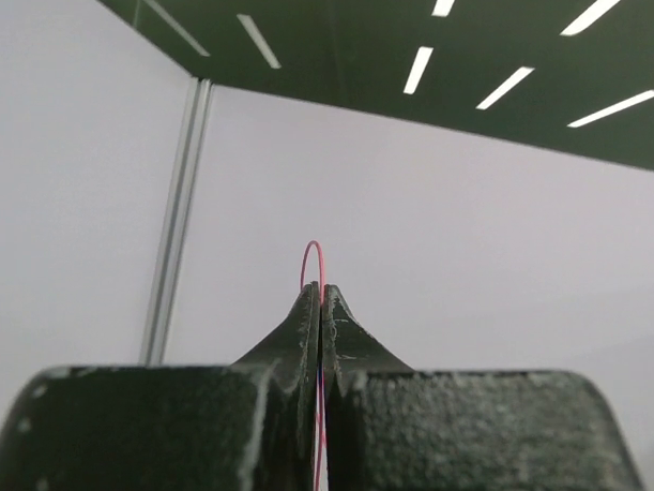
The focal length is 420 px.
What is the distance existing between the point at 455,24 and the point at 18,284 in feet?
6.45

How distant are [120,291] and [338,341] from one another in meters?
0.60

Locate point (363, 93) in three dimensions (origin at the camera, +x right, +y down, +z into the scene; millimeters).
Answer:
(218, -907, 2500)

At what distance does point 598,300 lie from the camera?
2.235ft

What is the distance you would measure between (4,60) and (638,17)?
6.841ft

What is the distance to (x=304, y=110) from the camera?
692 millimetres

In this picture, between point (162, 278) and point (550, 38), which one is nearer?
point (162, 278)

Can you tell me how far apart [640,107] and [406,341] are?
2160mm

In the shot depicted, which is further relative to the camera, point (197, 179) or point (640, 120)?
point (640, 120)

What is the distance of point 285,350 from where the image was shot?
0.09 meters

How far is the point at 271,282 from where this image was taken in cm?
70.8

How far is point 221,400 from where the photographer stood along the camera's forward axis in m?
0.03

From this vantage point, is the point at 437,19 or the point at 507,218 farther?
the point at 437,19

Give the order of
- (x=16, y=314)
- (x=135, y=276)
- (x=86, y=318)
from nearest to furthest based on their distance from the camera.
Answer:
(x=16, y=314) → (x=86, y=318) → (x=135, y=276)

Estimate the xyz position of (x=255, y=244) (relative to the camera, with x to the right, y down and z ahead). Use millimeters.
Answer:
(-121, -1, 706)

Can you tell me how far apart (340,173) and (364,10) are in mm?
1511

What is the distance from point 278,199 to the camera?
700mm

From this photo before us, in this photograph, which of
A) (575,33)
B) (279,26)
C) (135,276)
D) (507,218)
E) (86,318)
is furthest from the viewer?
(279,26)

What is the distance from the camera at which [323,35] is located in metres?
2.06

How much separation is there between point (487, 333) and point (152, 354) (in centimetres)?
56.7

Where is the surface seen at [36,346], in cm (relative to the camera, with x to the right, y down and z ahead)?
(-32.7, 11.4, 46.5)

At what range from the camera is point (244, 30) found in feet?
6.84

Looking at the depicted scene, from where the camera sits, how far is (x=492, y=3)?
1712 mm
